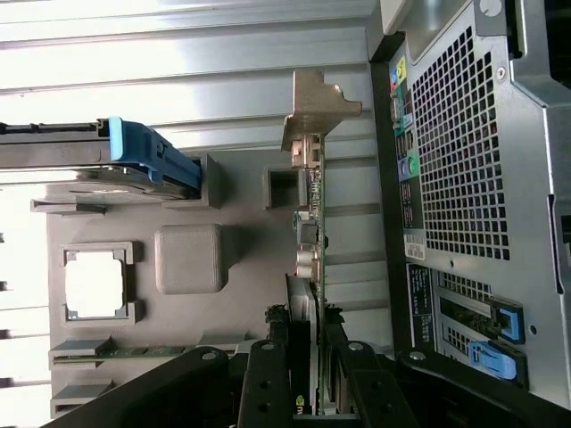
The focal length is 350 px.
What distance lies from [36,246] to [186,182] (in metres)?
0.175

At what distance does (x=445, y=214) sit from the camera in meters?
0.209

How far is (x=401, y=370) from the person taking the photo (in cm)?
10.1

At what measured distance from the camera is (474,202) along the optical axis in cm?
17.6

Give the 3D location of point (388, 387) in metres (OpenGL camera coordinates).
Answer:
(0.025, -0.040, -0.083)

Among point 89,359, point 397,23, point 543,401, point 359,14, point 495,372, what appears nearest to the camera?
point 543,401

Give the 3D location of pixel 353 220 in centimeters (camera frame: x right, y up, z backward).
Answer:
(5.8, -0.2, -29.3)

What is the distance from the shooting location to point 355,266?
0.959 ft

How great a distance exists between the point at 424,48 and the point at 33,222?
1.077ft

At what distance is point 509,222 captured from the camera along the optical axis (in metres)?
0.149

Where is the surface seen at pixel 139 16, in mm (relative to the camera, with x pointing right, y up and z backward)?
(-123, 171, -294)

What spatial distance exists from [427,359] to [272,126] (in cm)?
23.1

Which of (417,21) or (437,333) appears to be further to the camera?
(437,333)

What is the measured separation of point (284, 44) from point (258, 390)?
282 millimetres

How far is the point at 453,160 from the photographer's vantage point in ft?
0.639

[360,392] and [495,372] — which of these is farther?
[495,372]

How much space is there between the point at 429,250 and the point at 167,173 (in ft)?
0.564

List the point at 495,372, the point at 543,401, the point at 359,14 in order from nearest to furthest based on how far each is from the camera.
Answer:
the point at 543,401
the point at 495,372
the point at 359,14

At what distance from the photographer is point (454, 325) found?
247mm

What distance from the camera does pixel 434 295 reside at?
0.275 m

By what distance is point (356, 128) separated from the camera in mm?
293

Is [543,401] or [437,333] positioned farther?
[437,333]

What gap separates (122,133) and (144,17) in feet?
0.743
